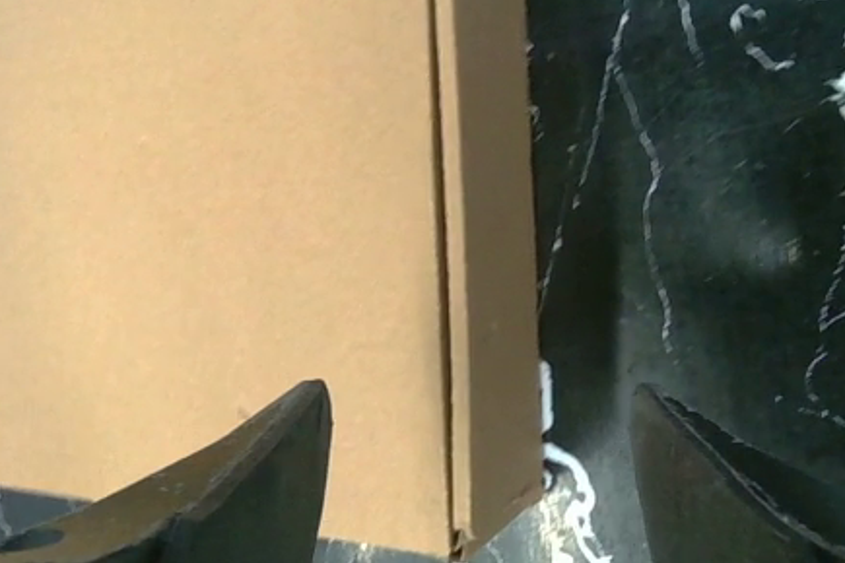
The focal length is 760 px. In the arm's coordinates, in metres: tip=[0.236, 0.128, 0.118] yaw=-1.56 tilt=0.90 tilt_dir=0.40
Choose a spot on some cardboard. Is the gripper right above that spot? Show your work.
Cardboard: at (189, 169)
Spot straight below the gripper: (625, 346)
Offset right in the image ≈ -0.115 m
Offset up in the image ≈ 0.056 m
Image right, in the arm's axes = (cos(yaw), sin(yaw)) = (cos(-1.56), sin(-1.56)) = (0.011, -1.000)
Image up, in the arm's axes = (-sin(yaw), cos(yaw)) = (1.000, 0.011)
Move = offset right × image right + offset up × image up = -0.115 × (0.011, -1.000) + 0.056 × (1.000, 0.011) = (0.055, 0.116) m
Goal = tip + move = (0.236, 0.128) + (0.055, 0.116) = (0.291, 0.244) m
Length of the move = √(0.055² + 0.116²) = 0.128 m
Lined up (within 0.02 m)? 0.128 ≥ 0.02, so no
